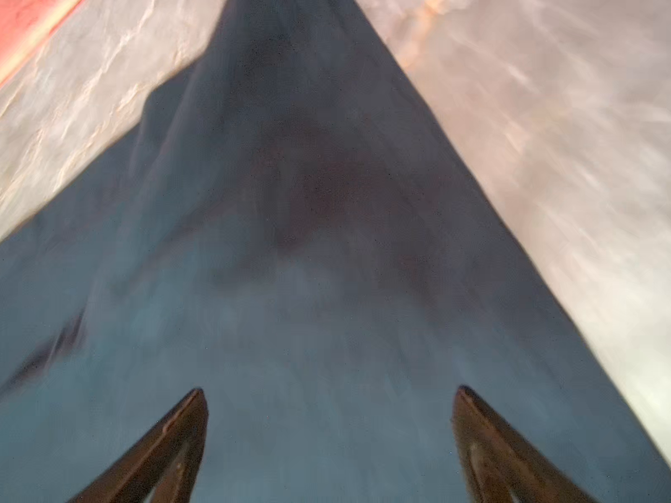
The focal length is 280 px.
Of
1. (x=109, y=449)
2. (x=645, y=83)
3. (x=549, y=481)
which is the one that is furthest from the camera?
(x=109, y=449)

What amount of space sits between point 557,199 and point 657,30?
0.070 meters

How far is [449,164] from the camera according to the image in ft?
0.421

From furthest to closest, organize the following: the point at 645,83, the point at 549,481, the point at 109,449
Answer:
the point at 109,449 > the point at 645,83 > the point at 549,481

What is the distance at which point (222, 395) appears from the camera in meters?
0.151

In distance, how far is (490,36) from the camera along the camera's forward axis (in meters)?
0.124

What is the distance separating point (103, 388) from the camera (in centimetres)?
16.5

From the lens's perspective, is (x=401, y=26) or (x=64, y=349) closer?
(x=401, y=26)

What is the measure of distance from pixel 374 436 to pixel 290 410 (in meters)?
0.043

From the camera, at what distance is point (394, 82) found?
0.132m

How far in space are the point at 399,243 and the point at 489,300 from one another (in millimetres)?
45

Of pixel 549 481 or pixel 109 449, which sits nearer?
pixel 549 481

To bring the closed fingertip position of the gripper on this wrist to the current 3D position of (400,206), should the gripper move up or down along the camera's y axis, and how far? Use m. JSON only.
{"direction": "up", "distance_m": 0.069}

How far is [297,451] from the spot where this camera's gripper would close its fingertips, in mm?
68

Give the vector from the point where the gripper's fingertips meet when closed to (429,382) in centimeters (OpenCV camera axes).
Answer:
(4.6, 0.7, 3.6)

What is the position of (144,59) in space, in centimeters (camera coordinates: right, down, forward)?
(-10.9, -10.2, 15.5)

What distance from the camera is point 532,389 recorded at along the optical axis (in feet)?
0.409

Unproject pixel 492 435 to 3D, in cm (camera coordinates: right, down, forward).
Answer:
(4.2, 4.5, 7.7)

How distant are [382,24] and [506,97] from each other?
0.065 metres

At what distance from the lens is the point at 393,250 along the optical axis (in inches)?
5.26

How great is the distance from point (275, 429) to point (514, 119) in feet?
0.581

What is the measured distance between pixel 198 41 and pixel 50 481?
0.265m

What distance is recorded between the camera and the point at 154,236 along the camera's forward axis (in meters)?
0.157

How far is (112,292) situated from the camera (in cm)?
16.2

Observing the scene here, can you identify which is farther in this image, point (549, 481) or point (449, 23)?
point (449, 23)

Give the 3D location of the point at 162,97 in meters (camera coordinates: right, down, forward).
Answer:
(-0.098, -0.081, 0.154)

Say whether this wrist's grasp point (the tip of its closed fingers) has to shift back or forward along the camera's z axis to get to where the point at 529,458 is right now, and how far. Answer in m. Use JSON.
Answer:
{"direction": "back", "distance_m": 0.026}
